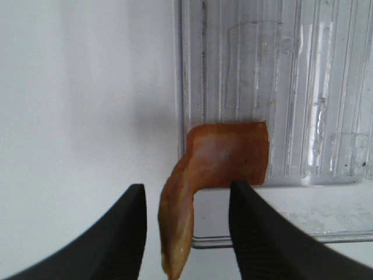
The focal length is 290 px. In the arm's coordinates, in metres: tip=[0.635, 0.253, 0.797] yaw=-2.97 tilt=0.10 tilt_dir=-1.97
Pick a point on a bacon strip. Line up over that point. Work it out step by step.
Bacon strip: at (215, 163)
Going straight down, the gripper lands at: (185, 202)
Offset right in the image ≈ 0.025 m
Offset up in the image ≈ -0.009 m, after correcting for the viewing angle (in raw pixels, the point is above the landing spot)
Image right, in the arm's axes = (cos(yaw), sin(yaw)) = (cos(-2.97), sin(-2.97)) = (-0.985, -0.171)
Image up, in the arm's axes = (-sin(yaw), cos(yaw)) = (0.171, -0.985)
Move = offset right * image right + offset up * image up = 0.025 * (-0.985, -0.171) + (-0.009) * (0.171, -0.985) = (-0.026, 0.005) m
Goal = tip + move = (0.635, 0.253) + (-0.026, 0.005) = (0.609, 0.258) m
Distance to move = sqrt((-0.026)^2 + 0.005^2) = 0.026 m
Lined up before the move (within 0.02 m)? 0.026 >= 0.02, so no
